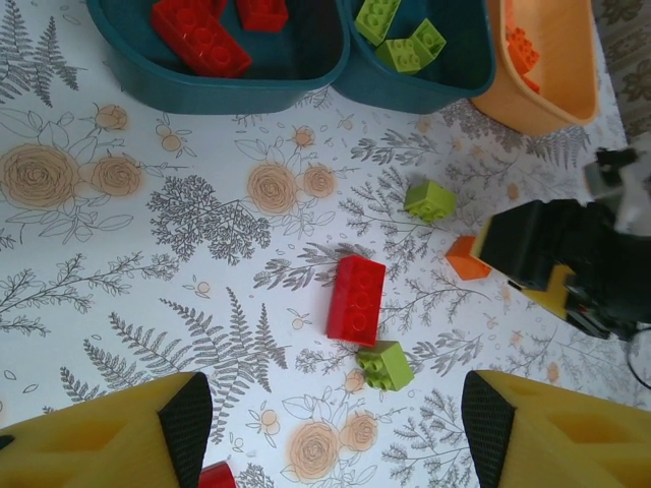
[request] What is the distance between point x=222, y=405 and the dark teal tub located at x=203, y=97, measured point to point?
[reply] 197 mm.
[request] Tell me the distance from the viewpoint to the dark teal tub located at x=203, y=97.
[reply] 243 mm.
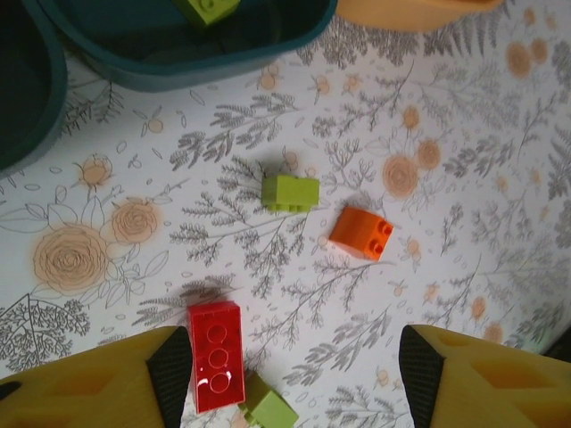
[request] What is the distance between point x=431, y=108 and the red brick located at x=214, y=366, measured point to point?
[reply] 290 mm.
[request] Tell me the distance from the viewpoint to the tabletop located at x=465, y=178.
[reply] 344 mm.
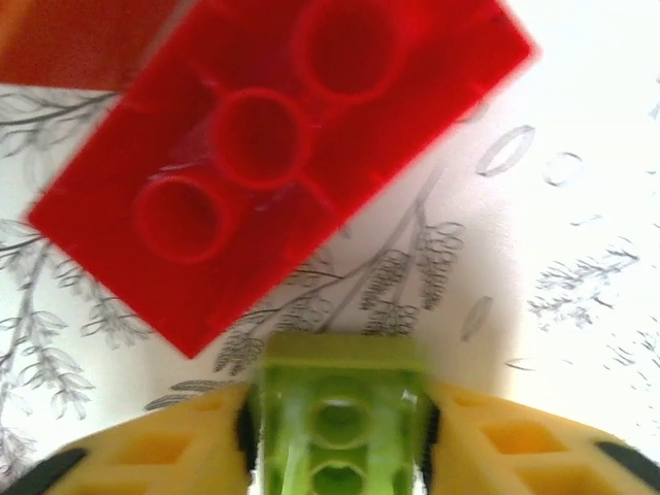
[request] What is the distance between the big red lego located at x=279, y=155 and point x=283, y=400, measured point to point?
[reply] 50 mm.
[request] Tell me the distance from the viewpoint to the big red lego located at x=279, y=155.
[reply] 53 mm.
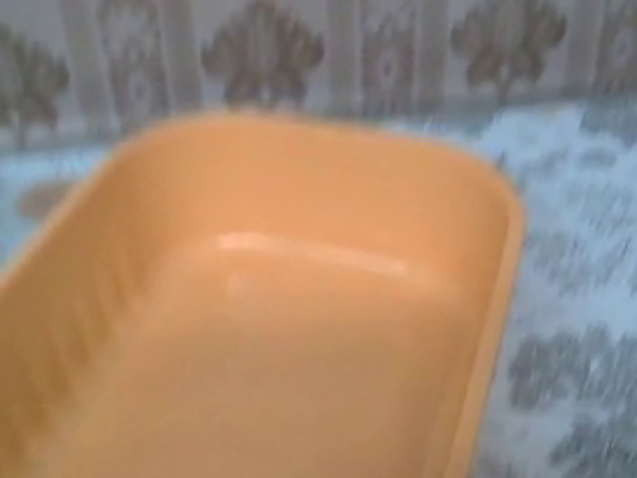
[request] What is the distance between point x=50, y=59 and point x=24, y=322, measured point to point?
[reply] 224 mm.
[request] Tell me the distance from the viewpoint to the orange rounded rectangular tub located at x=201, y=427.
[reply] 331 mm.
